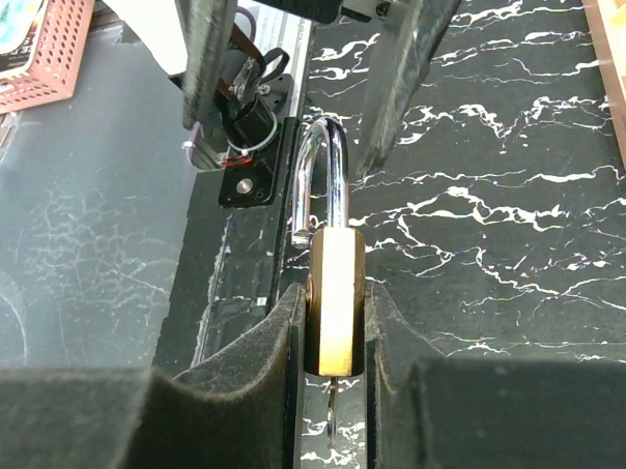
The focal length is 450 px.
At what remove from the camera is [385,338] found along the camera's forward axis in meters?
0.094

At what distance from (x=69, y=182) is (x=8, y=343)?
0.742 feet

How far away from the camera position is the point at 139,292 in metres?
0.533

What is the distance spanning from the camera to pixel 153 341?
49.5 centimetres

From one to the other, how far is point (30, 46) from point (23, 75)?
0.306ft

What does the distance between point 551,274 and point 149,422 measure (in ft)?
1.318

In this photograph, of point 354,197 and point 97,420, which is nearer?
point 97,420

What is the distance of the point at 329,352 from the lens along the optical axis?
0.380 feet

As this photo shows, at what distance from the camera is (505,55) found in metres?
0.500

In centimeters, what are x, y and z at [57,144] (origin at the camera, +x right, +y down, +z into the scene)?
(-38.4, -13.6, 72.4)

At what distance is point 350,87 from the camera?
0.561 metres

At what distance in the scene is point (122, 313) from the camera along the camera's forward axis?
528mm

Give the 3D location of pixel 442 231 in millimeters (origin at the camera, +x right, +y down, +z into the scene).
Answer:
(127, -3, 431)

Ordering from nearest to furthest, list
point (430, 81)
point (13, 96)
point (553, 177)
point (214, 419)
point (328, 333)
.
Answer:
point (214, 419), point (328, 333), point (553, 177), point (430, 81), point (13, 96)

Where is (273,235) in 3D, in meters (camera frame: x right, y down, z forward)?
(-0.042, 0.001, 0.503)

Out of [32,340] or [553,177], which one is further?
[32,340]

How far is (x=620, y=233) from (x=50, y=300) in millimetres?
630

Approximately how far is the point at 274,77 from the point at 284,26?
0.397 ft

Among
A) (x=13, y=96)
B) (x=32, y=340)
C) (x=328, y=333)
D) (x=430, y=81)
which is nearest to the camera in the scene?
(x=328, y=333)

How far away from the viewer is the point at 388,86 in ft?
0.431

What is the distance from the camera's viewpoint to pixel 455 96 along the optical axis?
49.8 centimetres

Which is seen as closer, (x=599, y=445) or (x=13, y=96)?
(x=599, y=445)

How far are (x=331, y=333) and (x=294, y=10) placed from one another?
13.0 centimetres
